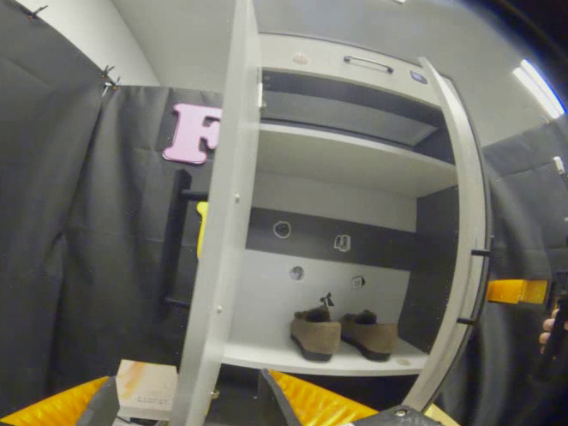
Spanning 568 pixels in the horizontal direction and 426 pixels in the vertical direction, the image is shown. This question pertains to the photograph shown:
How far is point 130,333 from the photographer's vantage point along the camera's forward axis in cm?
83.3

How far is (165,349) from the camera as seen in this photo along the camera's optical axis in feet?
2.804

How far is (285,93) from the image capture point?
629 mm

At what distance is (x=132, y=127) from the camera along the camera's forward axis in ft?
3.477

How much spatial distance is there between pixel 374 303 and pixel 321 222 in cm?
30.9

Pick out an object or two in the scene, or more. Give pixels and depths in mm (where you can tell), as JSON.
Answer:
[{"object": "flat box", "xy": [145, 392]}, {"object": "white shoe cabinet", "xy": [342, 160], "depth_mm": 599}]

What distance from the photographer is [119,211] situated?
3.070ft

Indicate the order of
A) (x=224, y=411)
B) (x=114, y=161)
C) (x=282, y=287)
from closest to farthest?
(x=224, y=411)
(x=282, y=287)
(x=114, y=161)

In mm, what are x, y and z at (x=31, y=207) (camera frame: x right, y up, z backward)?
(-855, 54, -650)

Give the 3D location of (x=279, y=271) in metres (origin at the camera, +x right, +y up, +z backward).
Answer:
(-0.007, -0.174, -0.720)

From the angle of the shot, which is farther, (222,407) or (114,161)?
(114,161)

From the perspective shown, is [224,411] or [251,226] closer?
[224,411]

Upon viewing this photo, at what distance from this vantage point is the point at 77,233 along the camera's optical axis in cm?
87.4

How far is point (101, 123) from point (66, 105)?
0.212 metres

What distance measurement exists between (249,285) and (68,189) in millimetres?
866

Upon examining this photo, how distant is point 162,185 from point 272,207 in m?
0.519

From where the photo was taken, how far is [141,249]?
91.9 cm

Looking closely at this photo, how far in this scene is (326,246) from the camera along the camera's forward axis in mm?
752
